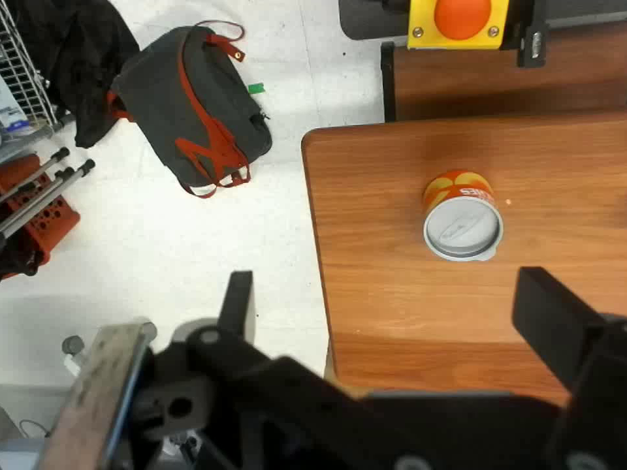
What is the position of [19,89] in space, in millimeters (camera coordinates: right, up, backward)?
(-762, 379, -1229)

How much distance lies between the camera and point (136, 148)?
1.366 meters

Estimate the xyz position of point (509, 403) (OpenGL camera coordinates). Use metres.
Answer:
(0.041, -0.035, -0.101)

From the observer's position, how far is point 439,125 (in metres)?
0.439

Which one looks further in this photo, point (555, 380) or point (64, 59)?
point (64, 59)

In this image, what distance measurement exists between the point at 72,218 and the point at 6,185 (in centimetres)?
28.5

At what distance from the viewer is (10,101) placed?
1231 mm

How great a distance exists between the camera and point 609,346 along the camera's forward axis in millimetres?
118

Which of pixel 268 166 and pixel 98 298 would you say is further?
pixel 98 298

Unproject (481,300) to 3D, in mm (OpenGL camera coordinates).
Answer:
(184, -72, -530)

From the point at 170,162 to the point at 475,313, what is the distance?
95.3cm

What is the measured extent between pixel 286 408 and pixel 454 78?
101.4 centimetres

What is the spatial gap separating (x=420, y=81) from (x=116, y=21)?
748mm

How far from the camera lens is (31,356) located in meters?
2.041

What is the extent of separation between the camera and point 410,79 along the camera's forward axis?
1.013m

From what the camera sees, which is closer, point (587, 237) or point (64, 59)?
point (587, 237)

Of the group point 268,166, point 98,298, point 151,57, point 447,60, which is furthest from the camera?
point 98,298

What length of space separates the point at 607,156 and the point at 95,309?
1771 mm

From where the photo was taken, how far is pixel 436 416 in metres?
0.096

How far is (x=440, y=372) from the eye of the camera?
1.968 feet

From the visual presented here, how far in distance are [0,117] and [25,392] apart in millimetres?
1515

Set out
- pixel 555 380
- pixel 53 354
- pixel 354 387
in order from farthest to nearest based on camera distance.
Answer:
1. pixel 53 354
2. pixel 354 387
3. pixel 555 380

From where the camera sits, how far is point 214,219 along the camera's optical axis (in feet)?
4.771
